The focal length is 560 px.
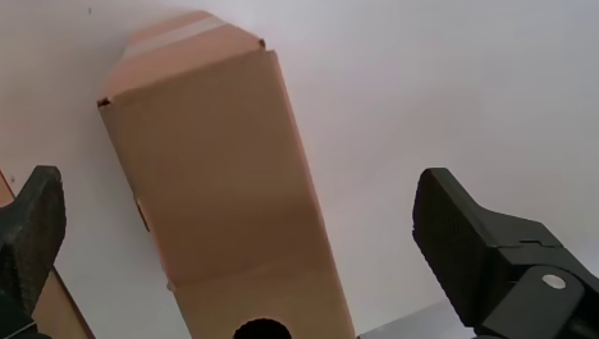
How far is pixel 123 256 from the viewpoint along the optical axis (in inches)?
17.37

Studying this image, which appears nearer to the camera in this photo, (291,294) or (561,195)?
(291,294)

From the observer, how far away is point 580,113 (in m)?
0.491

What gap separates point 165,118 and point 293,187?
43 millimetres

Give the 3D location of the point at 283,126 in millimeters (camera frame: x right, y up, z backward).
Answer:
(-5, 13, -161)

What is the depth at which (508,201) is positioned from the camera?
50.8 cm

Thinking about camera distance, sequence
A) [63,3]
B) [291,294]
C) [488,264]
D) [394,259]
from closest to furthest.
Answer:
[488,264] → [291,294] → [63,3] → [394,259]

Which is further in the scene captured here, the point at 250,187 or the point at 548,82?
the point at 548,82

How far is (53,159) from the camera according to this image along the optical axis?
1.296 ft

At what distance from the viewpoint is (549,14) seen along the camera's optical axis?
451 millimetres

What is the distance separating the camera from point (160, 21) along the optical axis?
1.236 ft

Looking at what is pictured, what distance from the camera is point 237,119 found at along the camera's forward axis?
6.19 inches

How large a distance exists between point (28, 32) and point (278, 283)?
0.927 ft

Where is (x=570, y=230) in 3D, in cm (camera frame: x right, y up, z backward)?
(23.4, -5.4, -53.6)

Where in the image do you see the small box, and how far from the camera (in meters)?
(228,189), 0.164 meters

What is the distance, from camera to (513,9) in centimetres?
44.2

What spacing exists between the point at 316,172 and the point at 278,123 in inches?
11.50

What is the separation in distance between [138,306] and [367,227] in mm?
205
